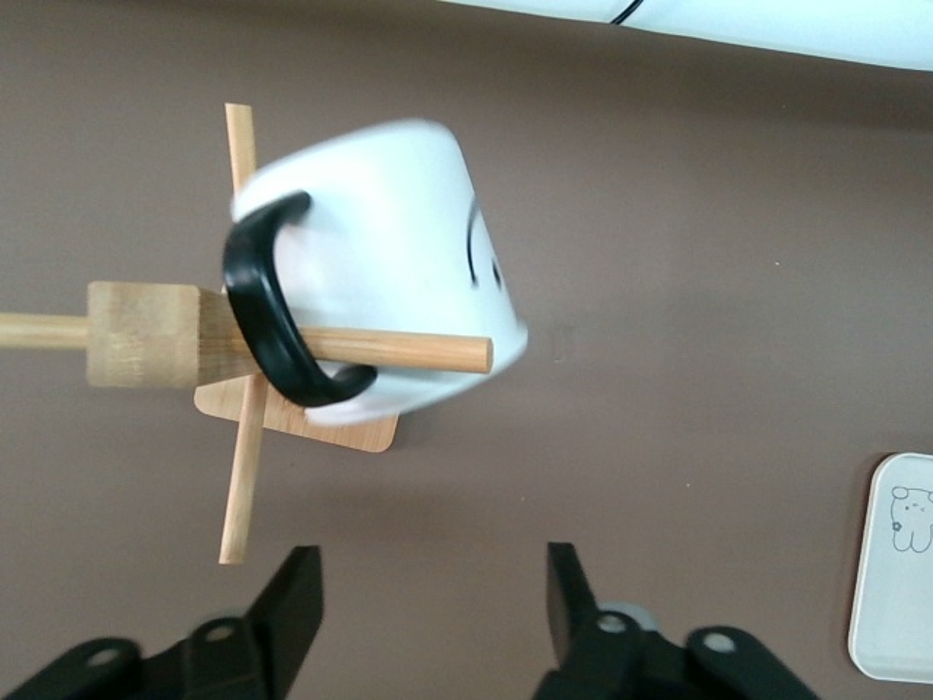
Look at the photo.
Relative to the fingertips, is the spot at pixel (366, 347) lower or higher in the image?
higher
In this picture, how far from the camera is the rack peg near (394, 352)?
approximately 6 in
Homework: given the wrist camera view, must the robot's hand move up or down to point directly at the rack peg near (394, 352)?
up
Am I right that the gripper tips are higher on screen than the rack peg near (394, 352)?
no
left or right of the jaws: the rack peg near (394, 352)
left
